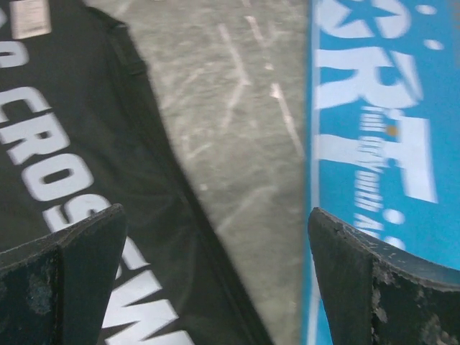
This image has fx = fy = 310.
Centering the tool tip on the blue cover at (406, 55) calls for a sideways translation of 7.6 in to the right.
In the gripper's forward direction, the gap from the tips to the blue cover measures 8.8 in.
